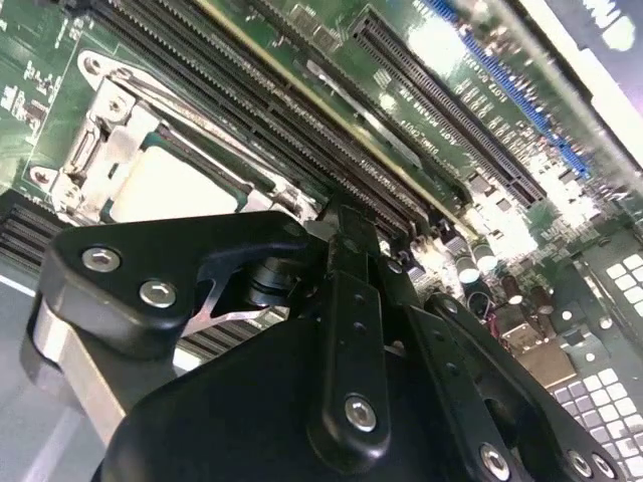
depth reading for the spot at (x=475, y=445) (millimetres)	67
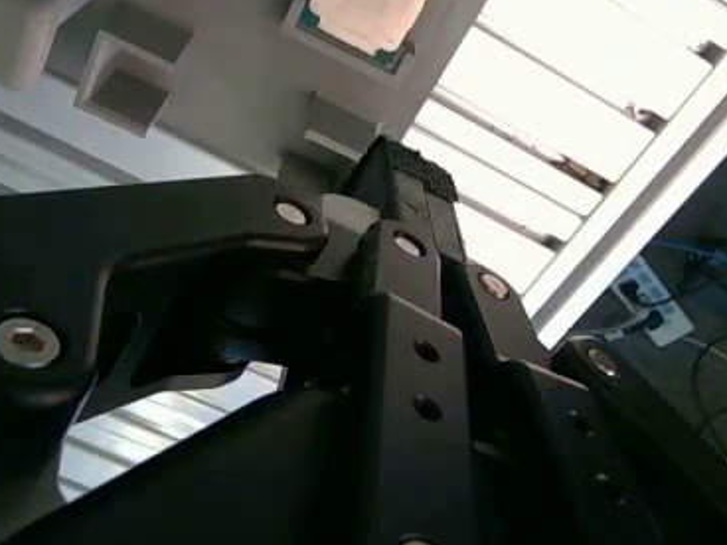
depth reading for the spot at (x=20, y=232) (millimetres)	85
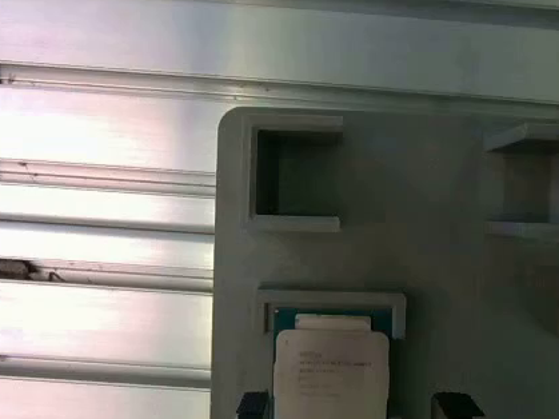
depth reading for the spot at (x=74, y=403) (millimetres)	223
